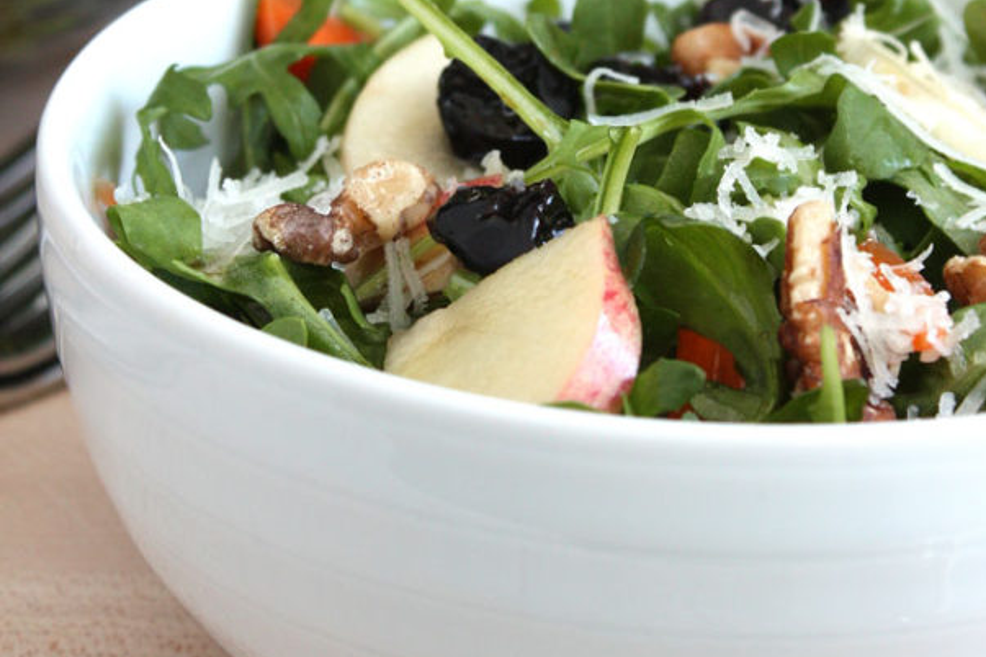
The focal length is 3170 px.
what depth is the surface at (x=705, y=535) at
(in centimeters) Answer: 35.6 centimeters
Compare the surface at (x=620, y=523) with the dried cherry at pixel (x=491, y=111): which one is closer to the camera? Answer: The surface at (x=620, y=523)
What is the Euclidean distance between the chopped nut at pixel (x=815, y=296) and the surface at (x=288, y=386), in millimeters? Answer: 67 millimeters
